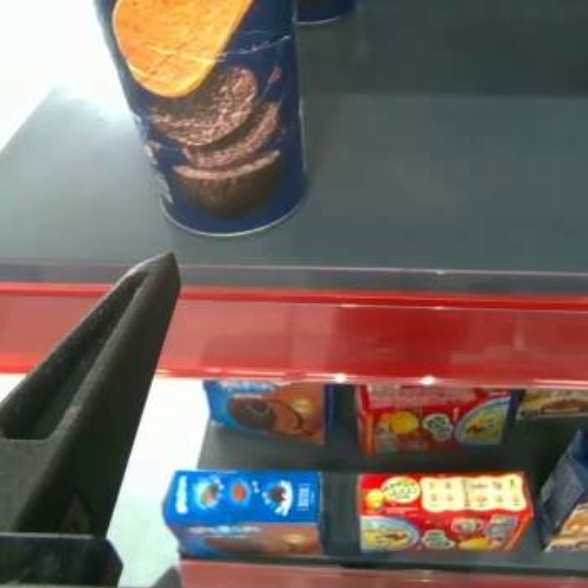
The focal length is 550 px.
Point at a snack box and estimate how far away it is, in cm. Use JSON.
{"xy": [437, 513], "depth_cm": 46.3}
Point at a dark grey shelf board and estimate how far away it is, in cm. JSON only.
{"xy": [553, 140], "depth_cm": 27.1}
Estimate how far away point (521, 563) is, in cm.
50.2
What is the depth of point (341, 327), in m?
0.218
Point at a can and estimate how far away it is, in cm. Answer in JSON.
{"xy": [204, 58], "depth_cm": 17.9}
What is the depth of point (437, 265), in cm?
21.6
